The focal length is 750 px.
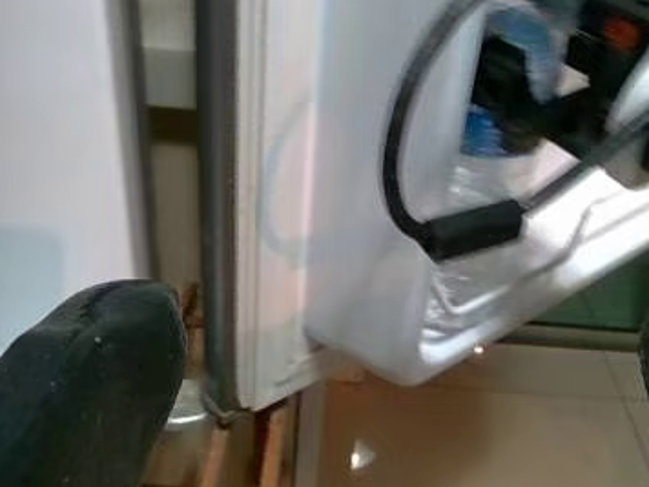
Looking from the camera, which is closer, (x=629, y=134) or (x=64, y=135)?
(x=629, y=134)

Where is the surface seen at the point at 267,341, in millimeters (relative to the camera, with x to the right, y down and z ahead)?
(-27, 47, 359)

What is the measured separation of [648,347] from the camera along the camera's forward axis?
0.099 metres

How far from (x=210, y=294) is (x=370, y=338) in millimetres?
76

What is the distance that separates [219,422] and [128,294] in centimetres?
31.4

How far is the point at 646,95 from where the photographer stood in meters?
0.241

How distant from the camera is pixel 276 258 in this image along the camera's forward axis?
13.06 inches

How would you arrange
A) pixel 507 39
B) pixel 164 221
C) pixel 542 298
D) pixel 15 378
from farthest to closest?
pixel 542 298 → pixel 164 221 → pixel 507 39 → pixel 15 378

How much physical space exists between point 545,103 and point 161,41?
0.146 m

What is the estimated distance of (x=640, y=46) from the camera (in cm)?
24.2

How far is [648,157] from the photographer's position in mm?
258

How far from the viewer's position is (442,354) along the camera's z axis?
338 mm

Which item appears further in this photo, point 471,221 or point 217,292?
point 217,292

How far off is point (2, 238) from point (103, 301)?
253 mm

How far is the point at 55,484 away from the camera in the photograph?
6.6 centimetres

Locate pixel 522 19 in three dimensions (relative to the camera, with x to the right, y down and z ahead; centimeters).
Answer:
(7.2, -8.1, 26.9)

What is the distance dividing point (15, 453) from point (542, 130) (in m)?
0.257

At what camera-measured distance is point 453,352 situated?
0.341m

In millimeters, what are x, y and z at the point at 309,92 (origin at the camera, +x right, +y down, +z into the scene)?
(-6, -58, 289)

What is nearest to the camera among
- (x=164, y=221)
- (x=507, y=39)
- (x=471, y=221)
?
(x=471, y=221)

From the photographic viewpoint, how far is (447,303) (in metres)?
0.347

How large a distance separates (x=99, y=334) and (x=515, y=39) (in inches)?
9.12

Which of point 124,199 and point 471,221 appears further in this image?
point 124,199
